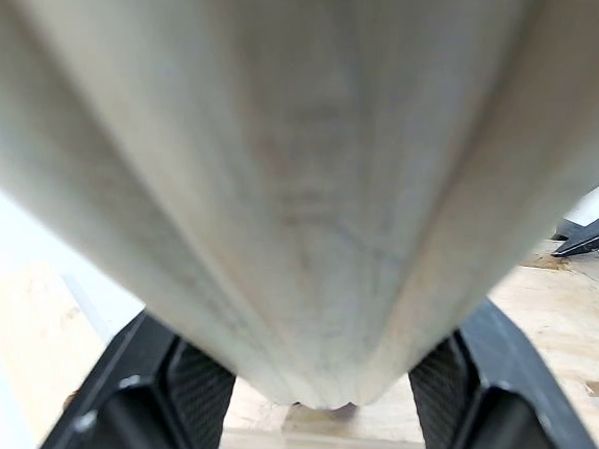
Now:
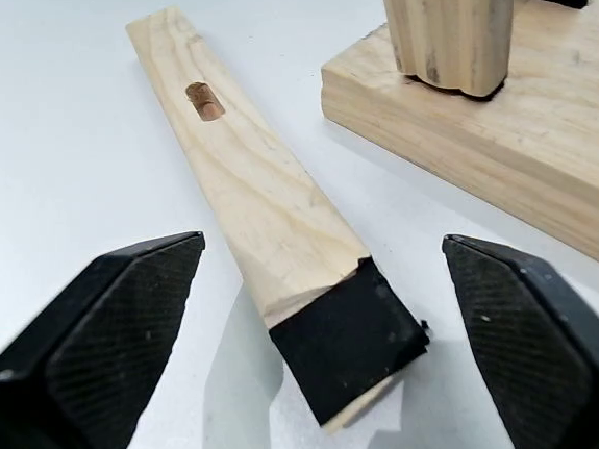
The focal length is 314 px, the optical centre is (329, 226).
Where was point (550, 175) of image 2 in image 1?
out of view
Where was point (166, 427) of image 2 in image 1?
out of view
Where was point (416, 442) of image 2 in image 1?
out of view
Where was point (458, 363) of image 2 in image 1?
out of view
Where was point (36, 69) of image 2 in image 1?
out of view
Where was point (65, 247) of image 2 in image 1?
out of view
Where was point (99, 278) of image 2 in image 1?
on the gripper
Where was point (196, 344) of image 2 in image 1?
out of view
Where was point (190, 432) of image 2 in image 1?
out of view
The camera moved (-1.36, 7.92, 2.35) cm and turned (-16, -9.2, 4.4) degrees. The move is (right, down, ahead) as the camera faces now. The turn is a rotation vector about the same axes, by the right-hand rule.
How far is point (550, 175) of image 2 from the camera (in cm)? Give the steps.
In image 1: out of view, so can't triangulate
Estimated depth ≈ 10.5 cm
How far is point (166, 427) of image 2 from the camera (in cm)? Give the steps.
In image 1: out of view, so can't triangulate
Estimated depth ≈ 9.2 cm
